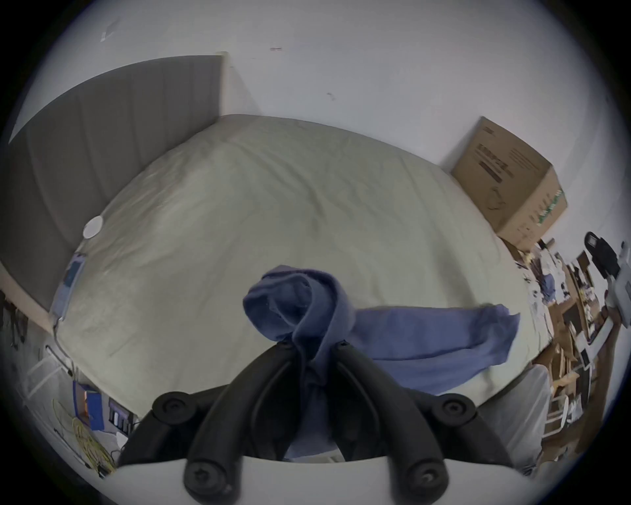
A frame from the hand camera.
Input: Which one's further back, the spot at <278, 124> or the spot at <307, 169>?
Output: The spot at <278, 124>.
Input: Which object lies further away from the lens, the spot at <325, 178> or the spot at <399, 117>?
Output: The spot at <399, 117>.
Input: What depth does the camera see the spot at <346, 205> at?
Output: 42.2 cm.
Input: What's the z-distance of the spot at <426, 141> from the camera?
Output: 88.3 cm.
